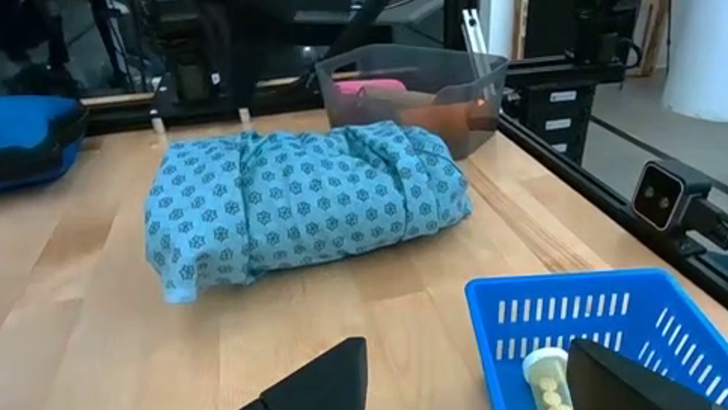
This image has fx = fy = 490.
Which do the jaws come closer to, the small blue slatted plastic basket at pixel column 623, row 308 or the cloth at pixel column 279, row 201?
=> small blue slatted plastic basket
